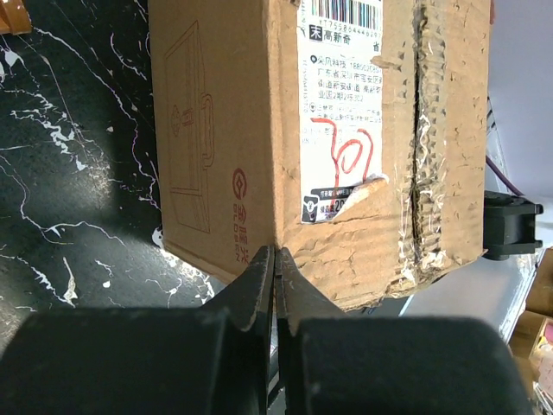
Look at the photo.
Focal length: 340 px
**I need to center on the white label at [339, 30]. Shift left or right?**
Right, judging by the image.

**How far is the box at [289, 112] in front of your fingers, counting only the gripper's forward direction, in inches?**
1.7 in along the approach axis.

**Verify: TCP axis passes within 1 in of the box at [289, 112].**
No.

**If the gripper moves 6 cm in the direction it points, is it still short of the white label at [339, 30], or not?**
Yes.

